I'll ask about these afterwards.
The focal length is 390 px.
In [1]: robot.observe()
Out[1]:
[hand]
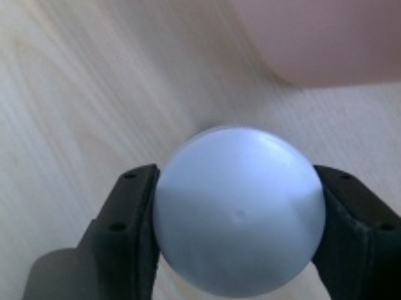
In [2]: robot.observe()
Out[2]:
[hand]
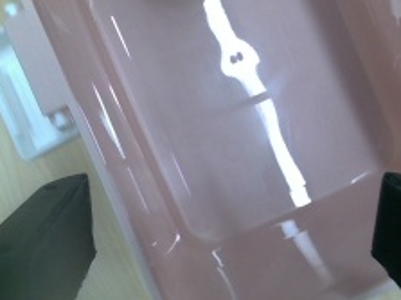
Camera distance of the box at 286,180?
9.9 in

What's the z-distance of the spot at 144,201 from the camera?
9.7 in

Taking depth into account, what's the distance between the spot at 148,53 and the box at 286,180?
4.7 in

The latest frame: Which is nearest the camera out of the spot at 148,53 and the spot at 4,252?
the spot at 4,252

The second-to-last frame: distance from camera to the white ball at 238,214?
3.2 in

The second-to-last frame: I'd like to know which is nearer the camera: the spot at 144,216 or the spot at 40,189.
the spot at 144,216

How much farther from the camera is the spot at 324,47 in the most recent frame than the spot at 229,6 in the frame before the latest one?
3.9 in

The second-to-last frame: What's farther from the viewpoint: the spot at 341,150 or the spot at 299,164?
the spot at 341,150

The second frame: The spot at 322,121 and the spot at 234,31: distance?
3.1 in

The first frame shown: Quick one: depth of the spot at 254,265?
3.3 in

